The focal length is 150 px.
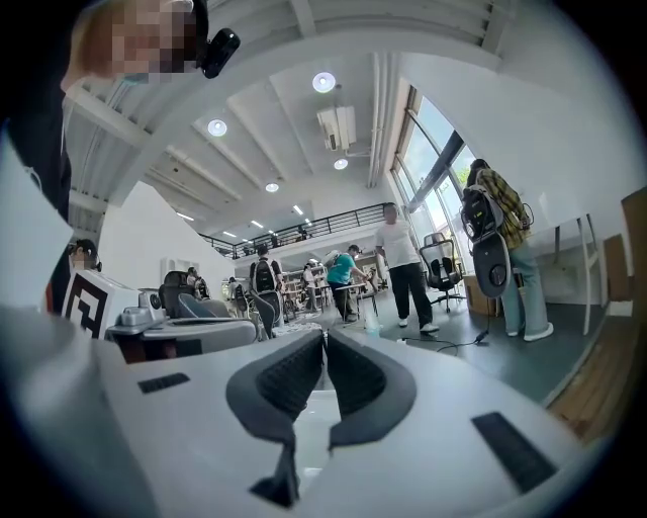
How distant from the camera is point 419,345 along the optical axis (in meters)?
1.17

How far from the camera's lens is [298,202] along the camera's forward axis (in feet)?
22.14

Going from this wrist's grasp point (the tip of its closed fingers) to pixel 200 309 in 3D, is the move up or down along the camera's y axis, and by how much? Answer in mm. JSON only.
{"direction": "down", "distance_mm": 233}

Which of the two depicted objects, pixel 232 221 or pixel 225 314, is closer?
pixel 225 314

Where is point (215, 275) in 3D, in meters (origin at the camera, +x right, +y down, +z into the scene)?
(-3.161, 0.576, 3.999)

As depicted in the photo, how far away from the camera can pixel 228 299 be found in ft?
13.24

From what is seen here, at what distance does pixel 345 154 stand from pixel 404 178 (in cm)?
229.0

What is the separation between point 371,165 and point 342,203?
199.2cm

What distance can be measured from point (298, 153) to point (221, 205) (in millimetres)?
4966

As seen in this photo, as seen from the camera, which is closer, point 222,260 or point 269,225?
point 222,260

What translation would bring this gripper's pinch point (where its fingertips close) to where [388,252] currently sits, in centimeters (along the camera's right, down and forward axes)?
(86.2, -10.4, 175.1)

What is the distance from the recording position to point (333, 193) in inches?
253.53

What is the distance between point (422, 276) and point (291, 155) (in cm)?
615.3

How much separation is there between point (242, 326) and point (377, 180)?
697.8 cm

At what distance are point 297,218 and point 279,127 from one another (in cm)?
397.2

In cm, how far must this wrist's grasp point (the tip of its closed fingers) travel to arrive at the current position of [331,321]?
308.1

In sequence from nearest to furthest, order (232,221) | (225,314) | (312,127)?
(225,314) < (312,127) < (232,221)

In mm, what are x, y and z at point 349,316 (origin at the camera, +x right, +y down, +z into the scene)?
(531, 1160, 2821)

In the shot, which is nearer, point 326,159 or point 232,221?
point 326,159

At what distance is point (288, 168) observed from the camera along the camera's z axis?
19.714ft

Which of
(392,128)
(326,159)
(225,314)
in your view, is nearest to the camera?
(225,314)

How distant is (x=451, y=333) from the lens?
115.2 centimetres

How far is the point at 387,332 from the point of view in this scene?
1.71 m

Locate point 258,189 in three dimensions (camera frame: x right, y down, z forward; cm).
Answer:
(-317.7, -333.7, 695.0)

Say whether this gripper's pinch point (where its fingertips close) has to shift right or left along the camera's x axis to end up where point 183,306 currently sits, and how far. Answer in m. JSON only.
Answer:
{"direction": "left", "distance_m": 0.601}

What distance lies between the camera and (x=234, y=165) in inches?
201.93

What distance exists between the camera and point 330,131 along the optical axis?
357.2 centimetres
